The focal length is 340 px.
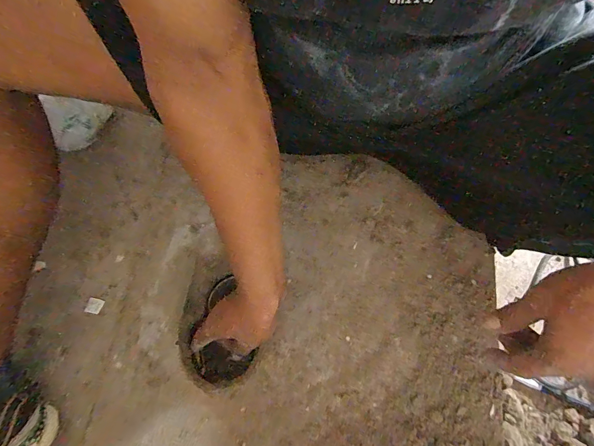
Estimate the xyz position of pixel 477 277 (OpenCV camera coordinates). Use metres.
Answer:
(0.244, 0.073, 0.464)

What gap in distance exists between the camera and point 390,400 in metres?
0.421

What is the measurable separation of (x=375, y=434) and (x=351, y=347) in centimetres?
10.0

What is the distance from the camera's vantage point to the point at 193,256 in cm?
49.0

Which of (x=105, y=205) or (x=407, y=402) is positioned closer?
(x=407, y=402)

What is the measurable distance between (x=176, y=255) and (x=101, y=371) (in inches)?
6.75

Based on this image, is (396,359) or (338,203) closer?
(396,359)

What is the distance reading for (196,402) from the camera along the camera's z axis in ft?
1.418

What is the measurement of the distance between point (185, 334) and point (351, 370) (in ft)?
0.732

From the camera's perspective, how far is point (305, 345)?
0.447 m

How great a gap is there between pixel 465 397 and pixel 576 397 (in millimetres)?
201

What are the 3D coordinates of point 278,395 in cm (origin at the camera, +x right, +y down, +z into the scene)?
(-2.2, 21.5, 42.7)

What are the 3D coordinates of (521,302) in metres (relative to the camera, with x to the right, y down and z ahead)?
(0.204, 0.072, 0.311)

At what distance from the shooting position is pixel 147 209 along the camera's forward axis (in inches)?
20.34

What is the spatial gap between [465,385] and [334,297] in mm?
190

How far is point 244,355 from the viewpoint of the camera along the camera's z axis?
0.444 meters

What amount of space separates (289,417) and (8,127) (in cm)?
45.2

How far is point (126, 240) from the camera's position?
0.503 meters

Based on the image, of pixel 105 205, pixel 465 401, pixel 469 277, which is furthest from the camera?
pixel 105 205

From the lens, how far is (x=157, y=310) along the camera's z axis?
1.529ft

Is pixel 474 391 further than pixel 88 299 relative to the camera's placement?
No

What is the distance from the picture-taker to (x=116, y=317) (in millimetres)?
465

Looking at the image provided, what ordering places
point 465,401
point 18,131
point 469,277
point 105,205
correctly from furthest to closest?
1. point 105,205
2. point 469,277
3. point 465,401
4. point 18,131
